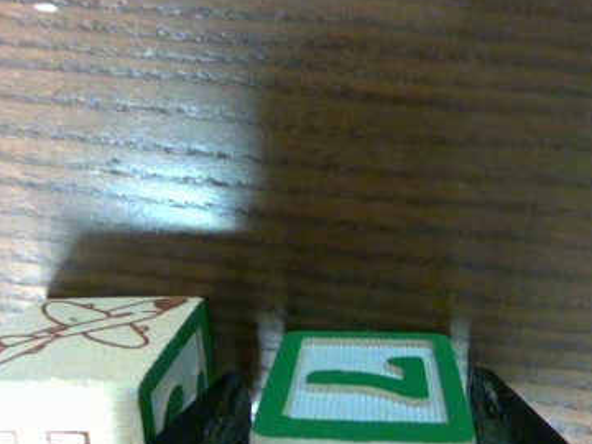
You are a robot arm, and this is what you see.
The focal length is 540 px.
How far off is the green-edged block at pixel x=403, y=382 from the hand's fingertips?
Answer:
2.0 cm in a straight line.
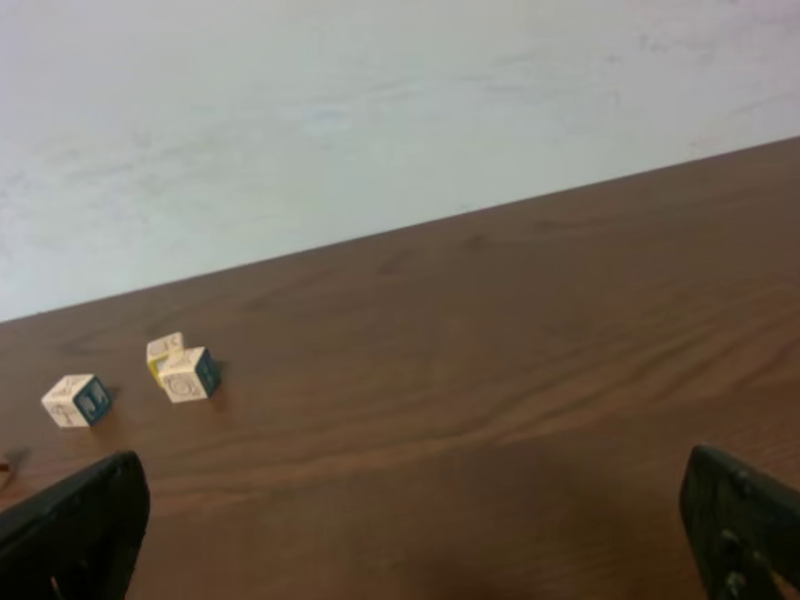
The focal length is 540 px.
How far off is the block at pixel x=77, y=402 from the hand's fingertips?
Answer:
40.2 cm in a straight line.
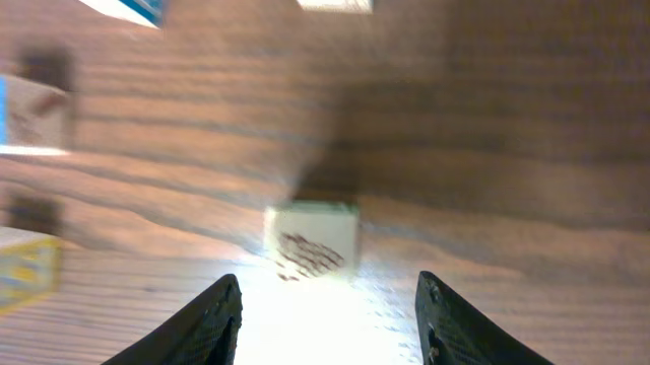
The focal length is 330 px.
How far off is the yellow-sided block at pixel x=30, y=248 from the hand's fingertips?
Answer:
14.0 cm in a straight line.
